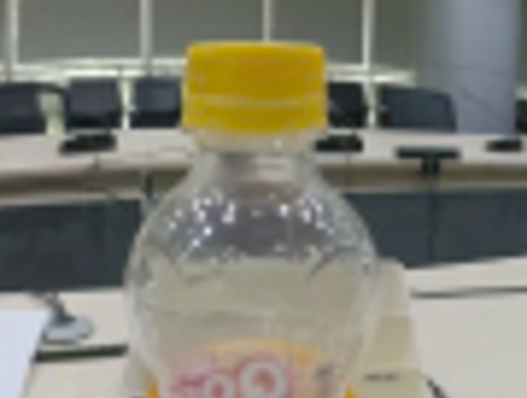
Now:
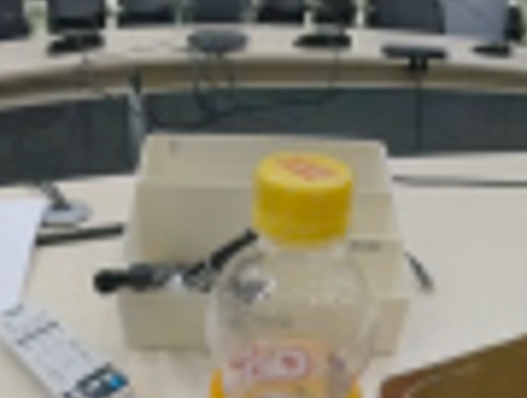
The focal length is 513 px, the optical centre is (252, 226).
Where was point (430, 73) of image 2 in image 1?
[443, 174]
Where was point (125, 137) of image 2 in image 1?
hidden
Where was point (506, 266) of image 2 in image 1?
out of view
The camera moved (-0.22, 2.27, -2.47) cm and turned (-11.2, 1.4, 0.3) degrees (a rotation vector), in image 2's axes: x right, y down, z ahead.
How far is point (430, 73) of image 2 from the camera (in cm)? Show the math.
Match in image 1: (443, 174)
Lens distortion: too large to triangulate
Depth by eye ≈ 178.7 cm
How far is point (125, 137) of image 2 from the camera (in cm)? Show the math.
Match in image 1: hidden, so can't triangulate
Depth by eye ≈ 186.3 cm
